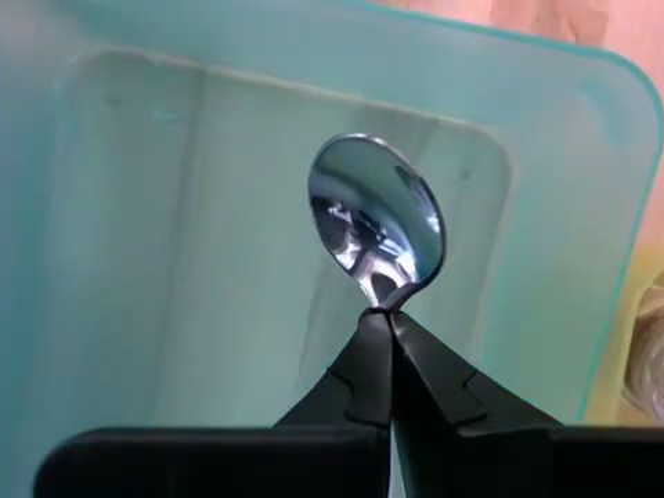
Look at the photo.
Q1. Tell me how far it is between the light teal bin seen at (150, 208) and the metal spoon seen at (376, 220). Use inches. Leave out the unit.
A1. 4

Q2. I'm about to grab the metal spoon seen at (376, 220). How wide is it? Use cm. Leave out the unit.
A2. 3

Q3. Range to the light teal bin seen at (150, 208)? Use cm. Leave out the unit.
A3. 17

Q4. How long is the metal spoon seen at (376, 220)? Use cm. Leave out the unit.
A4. 4

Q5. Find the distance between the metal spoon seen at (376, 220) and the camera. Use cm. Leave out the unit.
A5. 11

